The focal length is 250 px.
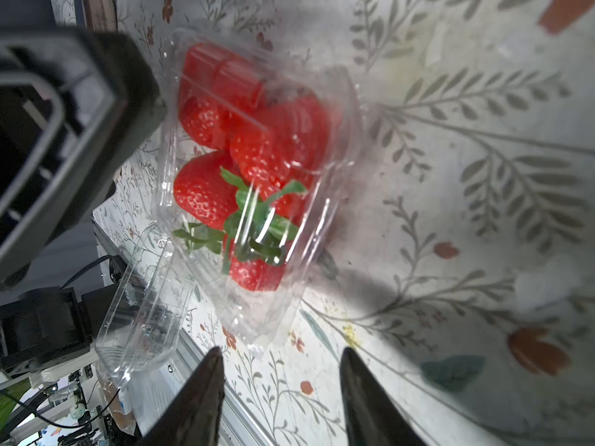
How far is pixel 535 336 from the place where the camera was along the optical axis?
0.073m

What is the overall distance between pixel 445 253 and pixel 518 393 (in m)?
0.042

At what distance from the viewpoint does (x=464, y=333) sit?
8.5cm

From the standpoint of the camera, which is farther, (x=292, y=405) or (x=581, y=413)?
(x=292, y=405)

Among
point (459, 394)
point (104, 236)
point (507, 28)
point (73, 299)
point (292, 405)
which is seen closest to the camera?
point (507, 28)

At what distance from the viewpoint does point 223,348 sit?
0.695ft

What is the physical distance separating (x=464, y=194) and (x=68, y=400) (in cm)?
140.8

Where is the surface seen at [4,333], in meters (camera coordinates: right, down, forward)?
(-0.326, 0.115, 0.261)

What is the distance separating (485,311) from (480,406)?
32mm

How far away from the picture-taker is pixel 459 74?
0.236 feet

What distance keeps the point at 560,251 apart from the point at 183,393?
104 mm

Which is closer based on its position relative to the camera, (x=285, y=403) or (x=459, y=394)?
(x=459, y=394)

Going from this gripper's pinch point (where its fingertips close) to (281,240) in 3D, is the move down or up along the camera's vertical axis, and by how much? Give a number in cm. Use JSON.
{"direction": "up", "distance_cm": 4.3}

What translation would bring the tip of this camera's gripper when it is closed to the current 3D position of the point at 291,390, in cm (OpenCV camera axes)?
(0.0, 4.8, 6.1)

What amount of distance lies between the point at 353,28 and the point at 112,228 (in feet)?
1.551

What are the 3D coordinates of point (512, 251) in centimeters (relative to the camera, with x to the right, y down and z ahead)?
(5.9, 0.7, 7.3)

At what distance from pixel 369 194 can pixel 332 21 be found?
0.201 feet

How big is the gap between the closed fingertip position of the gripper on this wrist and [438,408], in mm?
58

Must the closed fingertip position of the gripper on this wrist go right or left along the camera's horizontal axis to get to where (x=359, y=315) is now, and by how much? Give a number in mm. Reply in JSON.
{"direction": "right", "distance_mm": 31}

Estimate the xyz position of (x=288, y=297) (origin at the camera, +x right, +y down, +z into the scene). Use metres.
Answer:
(-0.006, 0.038, 0.138)

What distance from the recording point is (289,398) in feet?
0.524

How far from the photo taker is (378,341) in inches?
4.23

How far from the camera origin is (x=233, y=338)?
19.5 centimetres

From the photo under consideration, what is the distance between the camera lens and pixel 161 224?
0.249 meters

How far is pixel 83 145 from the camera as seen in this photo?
0.191ft

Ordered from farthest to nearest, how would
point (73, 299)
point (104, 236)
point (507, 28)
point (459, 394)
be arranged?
point (104, 236)
point (73, 299)
point (459, 394)
point (507, 28)

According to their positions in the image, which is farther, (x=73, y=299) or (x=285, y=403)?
(x=73, y=299)
